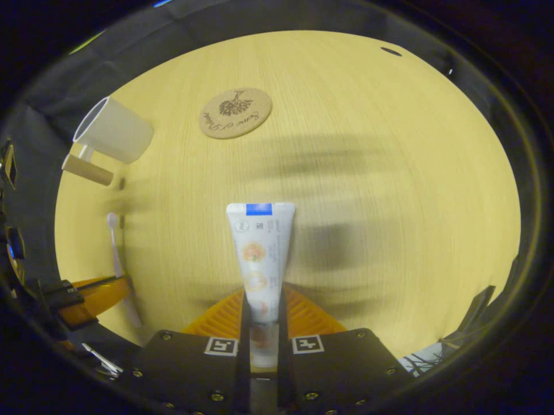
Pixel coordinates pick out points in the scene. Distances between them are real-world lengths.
Question: Distance from the point at [210, 336] to the point at [169, 316]?
Answer: 4.7 in

Question: Work out how far the point at [210, 336] is from the camera's viewpoint.
Answer: 2.7 in

Question: what depth is the point at [169, 316] at
Answer: 5.4 in

